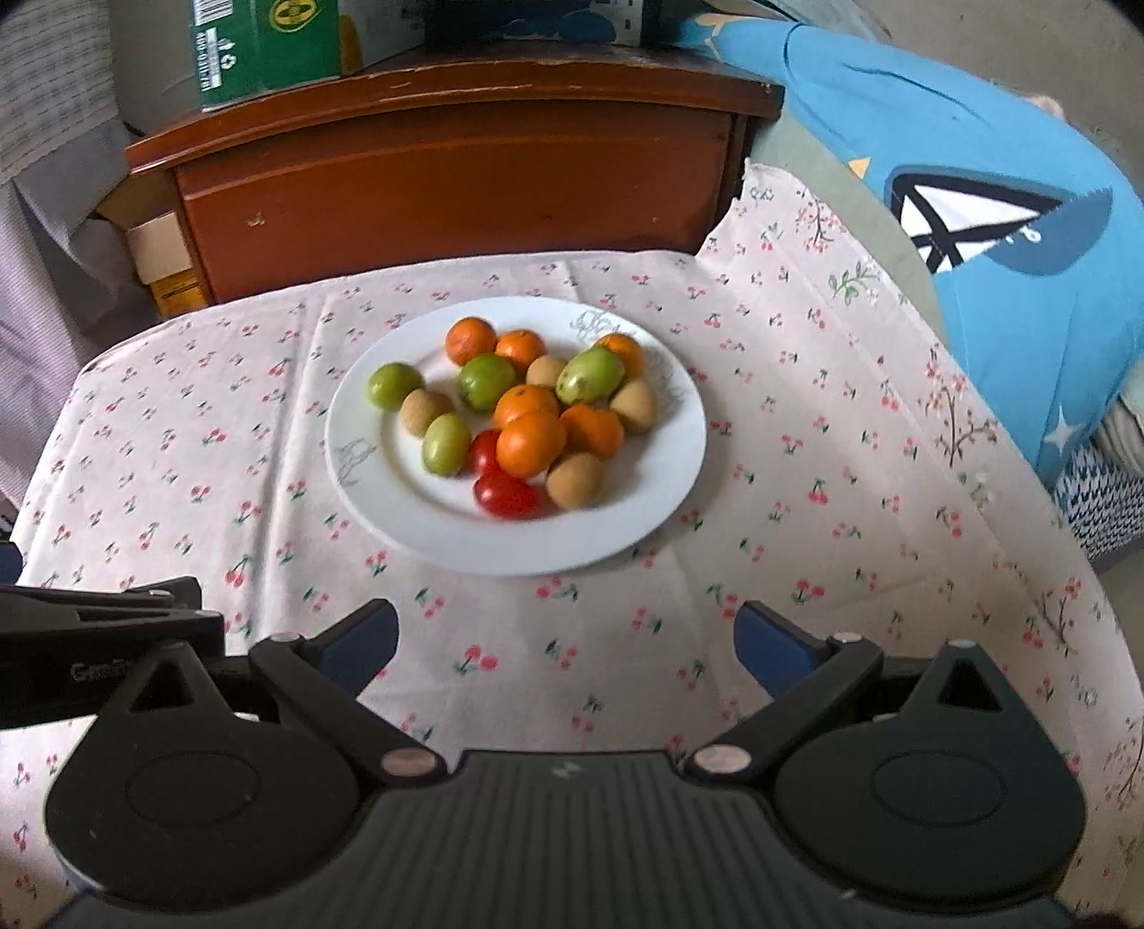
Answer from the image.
More than 500 mm wide: is that true of the white plate? Return a boolean. -> False
what is distance of the cherry-print cloth to the camera
No need to be exact. -> About 270 mm
How far back from the lens is the white plate? No need to be exact. -> About 241 mm
